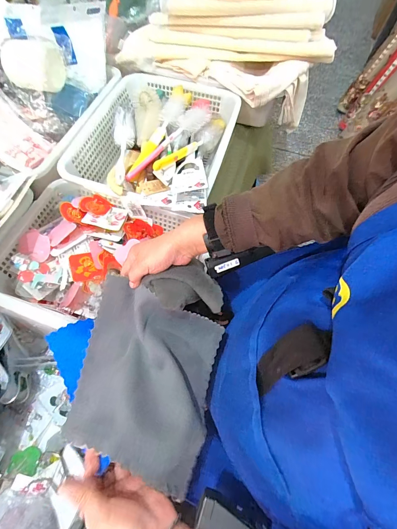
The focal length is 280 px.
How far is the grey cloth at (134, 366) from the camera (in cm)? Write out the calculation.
Edges: (195, 261), (134, 475)
Actual size ≈ 32.5 cm
Size in pixels = √((195 − 134)² + (475 − 261)²) = 223 px
Distance = focal length × actual size / size in pixels = 280 × 32.5 / 223 = 40.8 cm
